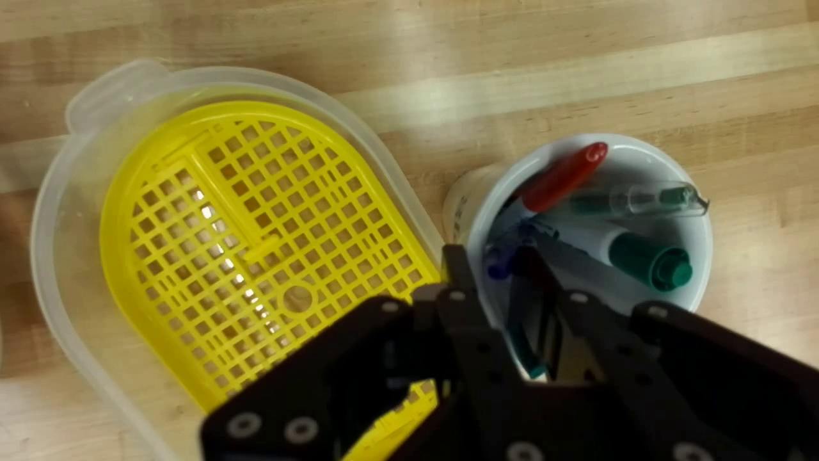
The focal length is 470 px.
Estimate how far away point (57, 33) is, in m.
0.257
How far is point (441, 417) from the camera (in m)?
0.088
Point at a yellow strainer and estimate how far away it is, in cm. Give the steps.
Location: (257, 235)
Edge pixels: (119, 305), (367, 164)
Apparent size = √((367 - 119)² + (305 - 164)²) = 285 px
True size ≈ 15.9 cm
Distance from the camera = focal length × true size / apparent size = 470 × 15.9 / 285 = 26.2 cm
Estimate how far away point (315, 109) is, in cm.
27.0
